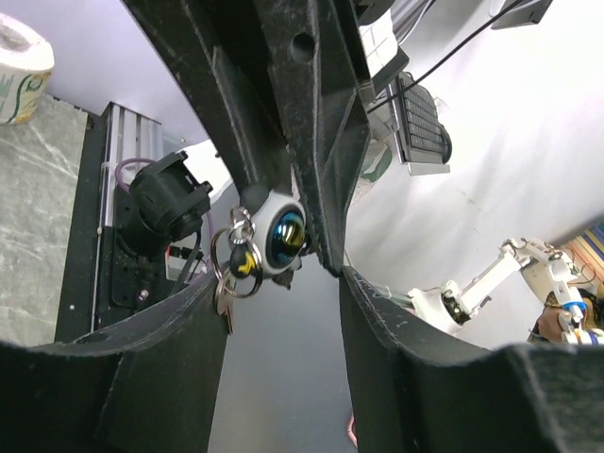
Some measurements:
the spot at pixel 480,118 to the key near 224,304 straight line - 1147 mm.
lens-to-key near 224,304 distance - 131 mm.
depth at the spot at pixel 270,177 - 141 mm.
the spot at pixel 444,210 depth - 1416 mm.
the spot at pixel 396,379 depth from viewpoint - 61 mm.
estimated 3D distance, the spot at pixel 79,223 to the spot at pixel 269,387 - 336 mm.
the spot at pixel 480,118 depth value - 1073 mm.
